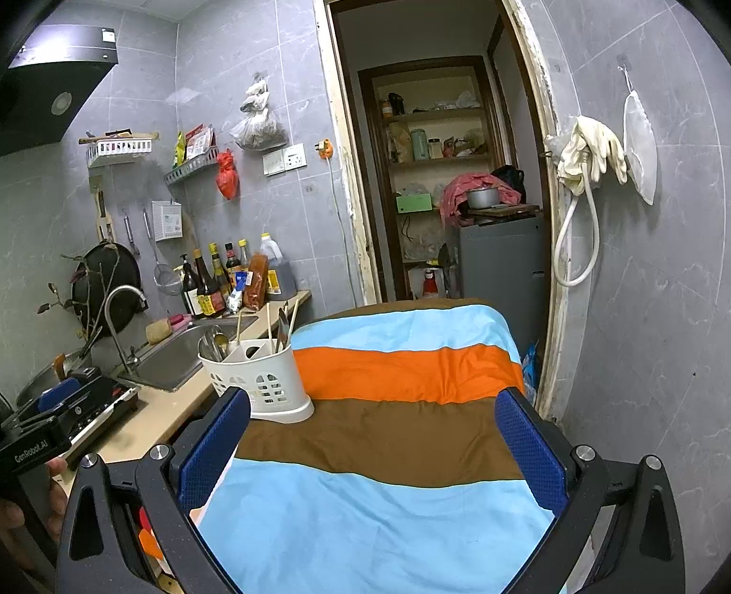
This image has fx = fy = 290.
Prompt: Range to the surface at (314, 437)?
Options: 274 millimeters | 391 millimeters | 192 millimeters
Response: 391 millimeters

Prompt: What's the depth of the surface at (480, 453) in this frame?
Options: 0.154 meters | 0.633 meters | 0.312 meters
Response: 0.312 meters

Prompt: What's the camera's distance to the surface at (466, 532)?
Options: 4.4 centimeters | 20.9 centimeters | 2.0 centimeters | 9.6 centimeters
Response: 20.9 centimeters

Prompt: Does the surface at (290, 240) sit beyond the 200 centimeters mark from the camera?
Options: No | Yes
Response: No

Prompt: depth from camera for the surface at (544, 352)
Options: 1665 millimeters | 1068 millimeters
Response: 1068 millimeters

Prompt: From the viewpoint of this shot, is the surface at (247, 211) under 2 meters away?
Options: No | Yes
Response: Yes

